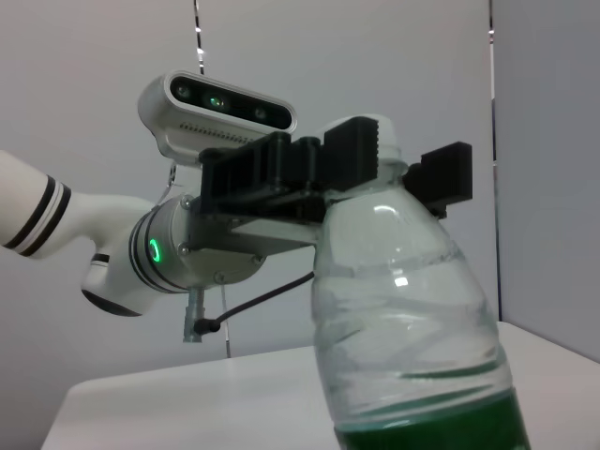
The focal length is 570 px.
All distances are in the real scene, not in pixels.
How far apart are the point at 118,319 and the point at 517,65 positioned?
61.6 centimetres

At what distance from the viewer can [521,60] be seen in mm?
734

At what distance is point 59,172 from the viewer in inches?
27.77

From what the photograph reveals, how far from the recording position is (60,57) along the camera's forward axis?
27.16 inches

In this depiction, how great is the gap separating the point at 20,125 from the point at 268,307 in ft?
1.27

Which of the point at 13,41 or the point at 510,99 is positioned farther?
the point at 510,99

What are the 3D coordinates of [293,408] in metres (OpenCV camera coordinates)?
(-0.013, 0.186, 0.583)

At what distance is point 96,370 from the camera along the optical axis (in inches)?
29.48

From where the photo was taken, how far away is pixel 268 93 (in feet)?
2.46

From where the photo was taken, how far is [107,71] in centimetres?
70.3

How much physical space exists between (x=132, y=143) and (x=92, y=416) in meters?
0.33

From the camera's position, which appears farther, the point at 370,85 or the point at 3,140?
the point at 370,85

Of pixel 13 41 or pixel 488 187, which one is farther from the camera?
pixel 488 187

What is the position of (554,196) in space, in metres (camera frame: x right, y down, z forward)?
(0.305, -0.037, 0.703)

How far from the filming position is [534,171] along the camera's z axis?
73.5 centimetres

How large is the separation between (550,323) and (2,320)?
0.70 metres

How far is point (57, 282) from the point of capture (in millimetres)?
726

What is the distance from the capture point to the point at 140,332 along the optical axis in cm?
75.6

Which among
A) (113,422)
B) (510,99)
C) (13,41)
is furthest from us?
(510,99)

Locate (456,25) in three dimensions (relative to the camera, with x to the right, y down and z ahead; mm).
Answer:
(206, -276, 788)

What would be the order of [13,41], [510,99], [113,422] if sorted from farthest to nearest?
[510,99] > [13,41] > [113,422]

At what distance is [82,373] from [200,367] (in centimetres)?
15.8

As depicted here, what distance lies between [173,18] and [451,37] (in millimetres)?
373
